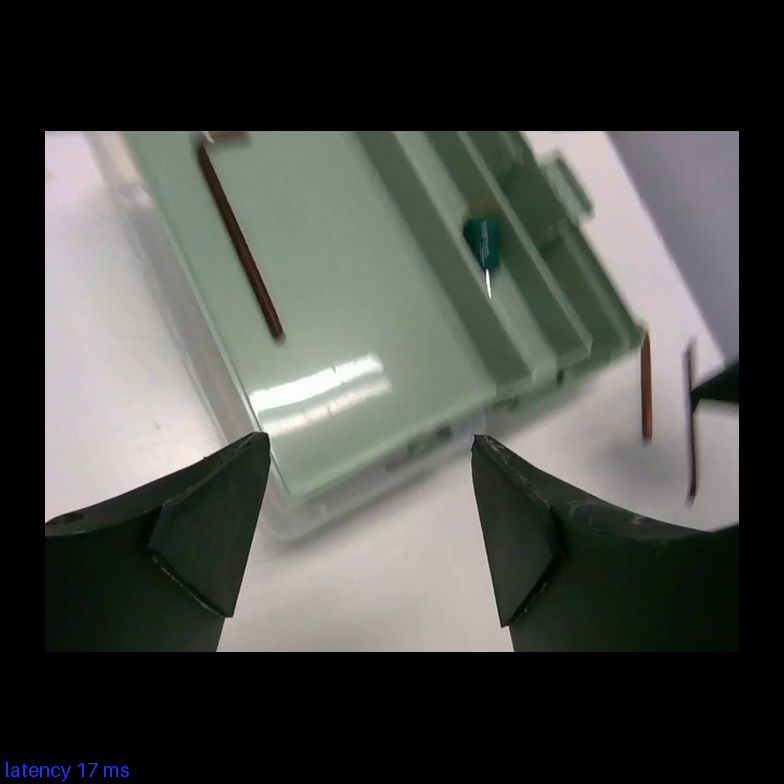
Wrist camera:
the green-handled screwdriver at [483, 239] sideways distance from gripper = Right: 9.4 cm.
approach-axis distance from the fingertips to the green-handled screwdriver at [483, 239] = 27.3 cm.
